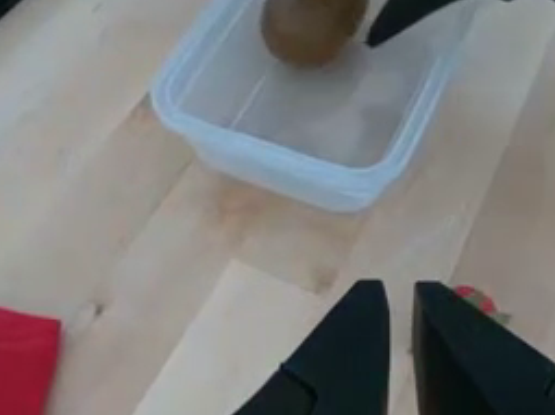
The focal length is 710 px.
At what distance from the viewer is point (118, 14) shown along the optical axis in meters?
0.423

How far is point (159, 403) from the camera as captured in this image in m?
0.290

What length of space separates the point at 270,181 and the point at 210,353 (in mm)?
86

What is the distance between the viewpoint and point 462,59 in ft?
1.273

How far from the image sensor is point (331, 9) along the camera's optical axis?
35.6cm

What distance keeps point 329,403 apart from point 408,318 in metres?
0.243

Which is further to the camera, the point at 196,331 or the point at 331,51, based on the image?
the point at 331,51

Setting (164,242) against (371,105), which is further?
(371,105)

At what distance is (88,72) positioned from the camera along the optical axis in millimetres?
397

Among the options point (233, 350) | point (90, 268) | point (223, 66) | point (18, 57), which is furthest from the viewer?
point (18, 57)

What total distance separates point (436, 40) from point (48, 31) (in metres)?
0.223

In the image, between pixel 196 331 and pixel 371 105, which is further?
pixel 371 105

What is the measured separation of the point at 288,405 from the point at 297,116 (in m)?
0.310

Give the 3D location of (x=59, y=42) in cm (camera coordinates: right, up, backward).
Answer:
(-12.3, 9.4, -41.2)

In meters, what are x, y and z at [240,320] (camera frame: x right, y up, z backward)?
(-0.015, -0.049, -0.308)

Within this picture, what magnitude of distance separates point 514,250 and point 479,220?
22mm

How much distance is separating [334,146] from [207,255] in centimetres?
8.6

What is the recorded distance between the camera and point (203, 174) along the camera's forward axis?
1.157 feet

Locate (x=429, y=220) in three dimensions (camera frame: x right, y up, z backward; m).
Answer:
(0.073, -0.006, -0.330)

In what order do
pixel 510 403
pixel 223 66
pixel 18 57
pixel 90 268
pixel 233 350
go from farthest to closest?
1. pixel 18 57
2. pixel 223 66
3. pixel 90 268
4. pixel 233 350
5. pixel 510 403

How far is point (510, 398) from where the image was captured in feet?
0.219

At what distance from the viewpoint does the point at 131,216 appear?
34.2 cm

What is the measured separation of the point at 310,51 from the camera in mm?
363
